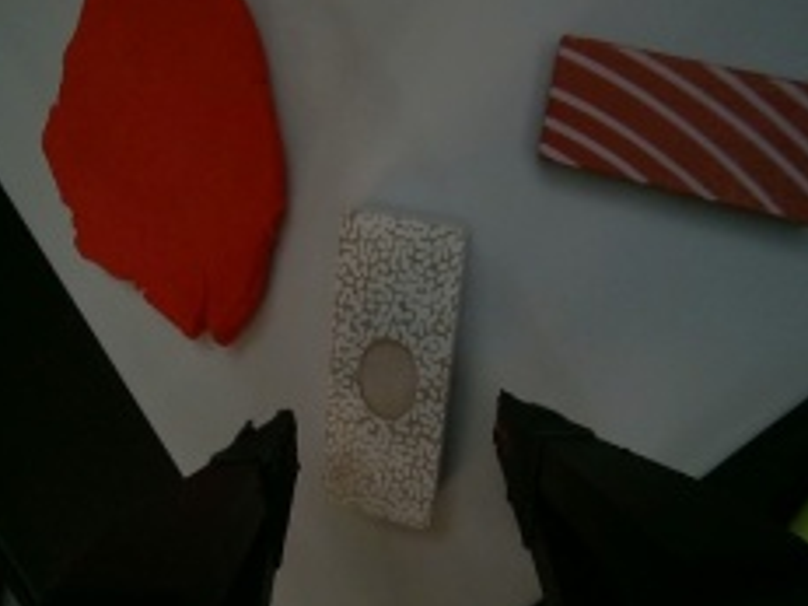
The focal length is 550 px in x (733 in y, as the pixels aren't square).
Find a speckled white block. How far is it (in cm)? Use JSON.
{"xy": [393, 355], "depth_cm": 16.8}
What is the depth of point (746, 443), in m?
0.165
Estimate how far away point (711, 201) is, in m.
0.147
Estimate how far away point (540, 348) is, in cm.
17.5
